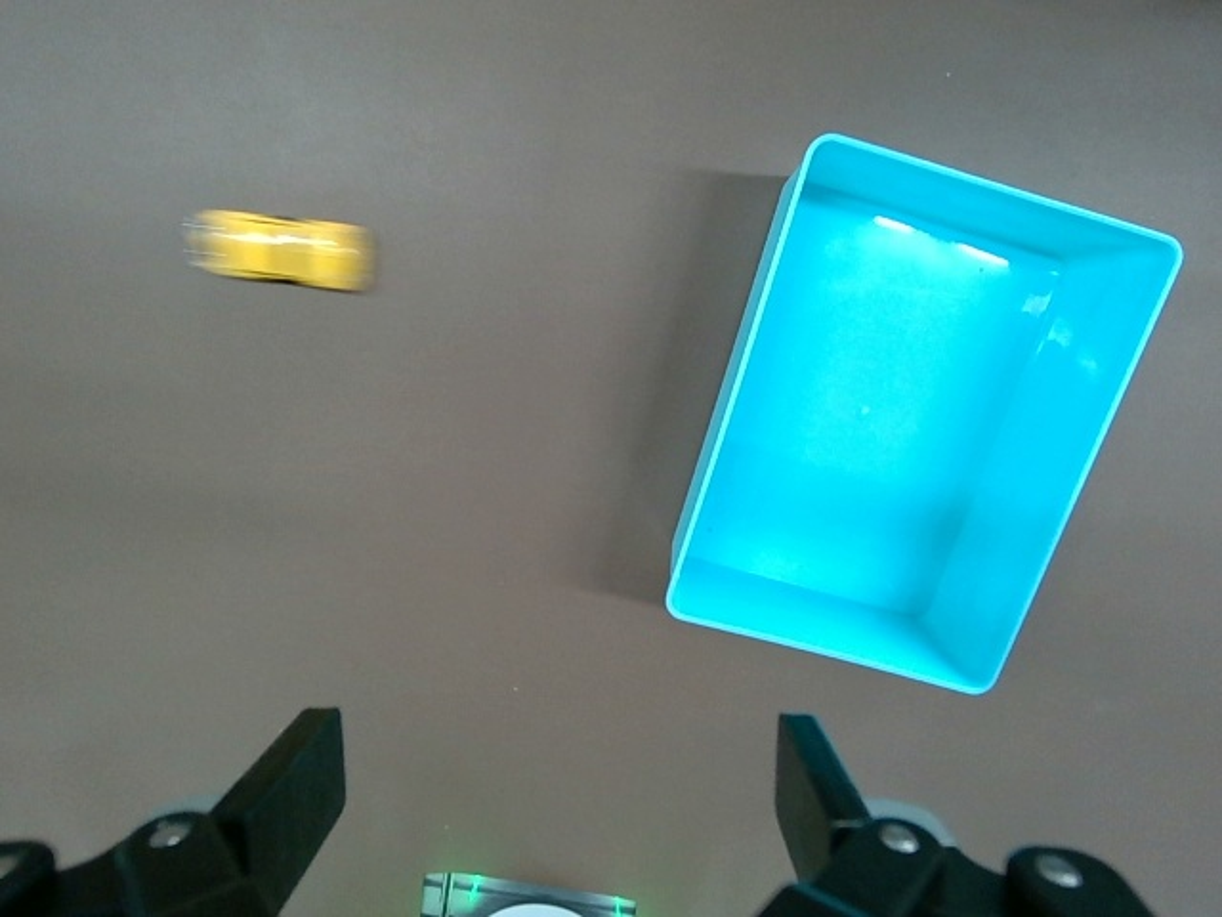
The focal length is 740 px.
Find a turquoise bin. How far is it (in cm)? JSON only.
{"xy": [944, 333], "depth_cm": 55.4}
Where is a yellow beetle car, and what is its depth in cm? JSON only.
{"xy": [231, 243], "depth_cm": 54.0}
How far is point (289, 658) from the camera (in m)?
0.62
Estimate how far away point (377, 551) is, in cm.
59.8
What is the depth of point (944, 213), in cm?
50.8
